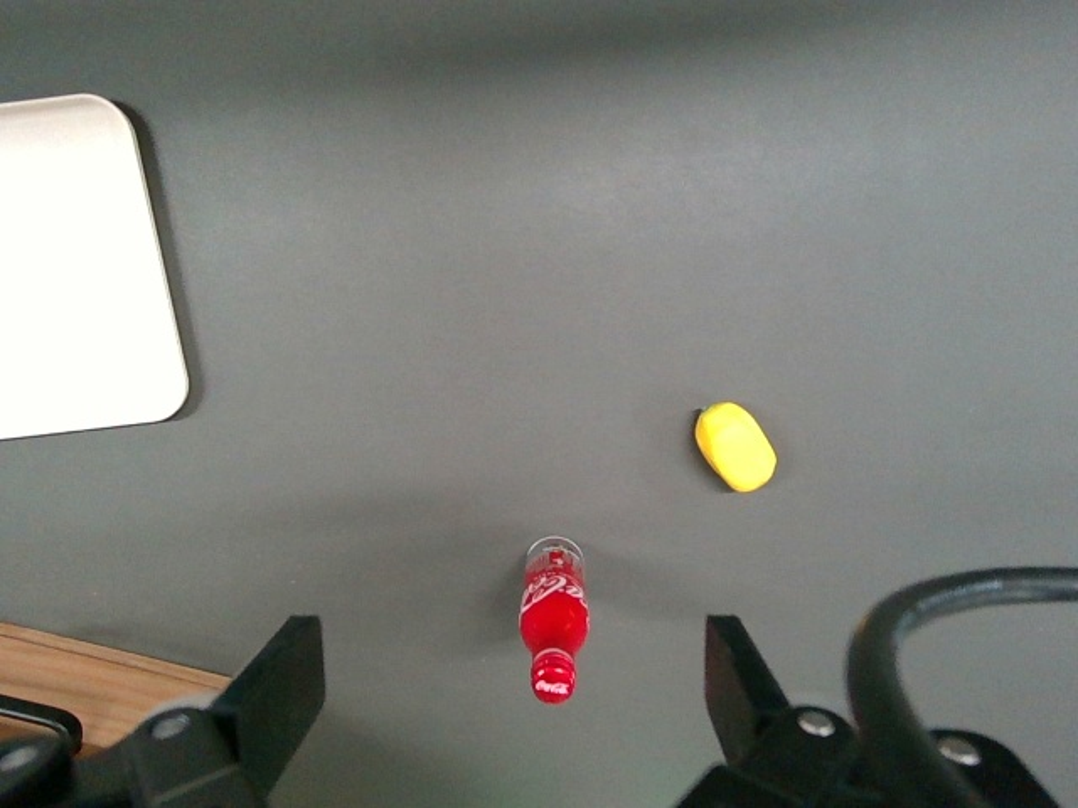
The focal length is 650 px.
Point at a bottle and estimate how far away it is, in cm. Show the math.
Location: (556, 605)
Endpoints: (519, 620), (588, 620)
Span in pixels = 588 - 519 = 69 px
Physical span ≈ 5.1 cm
Distance = focal length * physical span / span in pixels = 650 * 5.1 / 69 = 48.0 cm
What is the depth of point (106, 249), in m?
0.538
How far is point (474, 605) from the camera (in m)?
0.595
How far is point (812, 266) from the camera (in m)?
0.547
